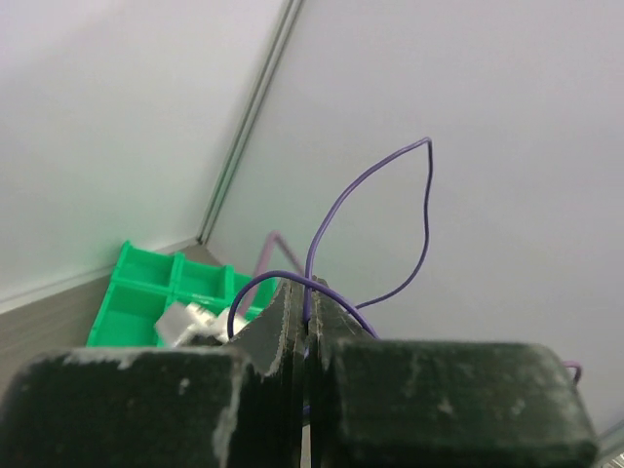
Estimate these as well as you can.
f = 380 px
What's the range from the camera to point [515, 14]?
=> around 64.3 centimeters
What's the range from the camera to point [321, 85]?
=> around 84.9 centimeters
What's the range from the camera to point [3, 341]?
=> around 64.7 centimeters
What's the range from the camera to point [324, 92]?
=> around 84.9 centimeters
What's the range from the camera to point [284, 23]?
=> around 83.9 centimeters
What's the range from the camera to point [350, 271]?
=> around 91.4 centimeters
